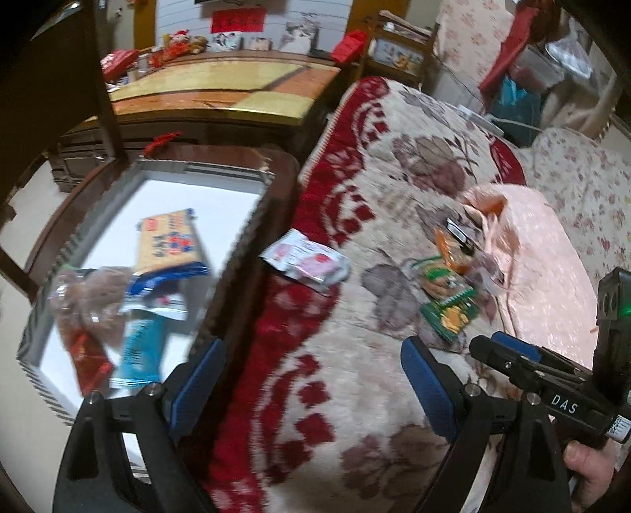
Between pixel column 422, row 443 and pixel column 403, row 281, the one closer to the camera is pixel column 422, row 443.
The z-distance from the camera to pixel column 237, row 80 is 0.566 meters.
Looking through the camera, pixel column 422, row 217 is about 0.342 meters away.
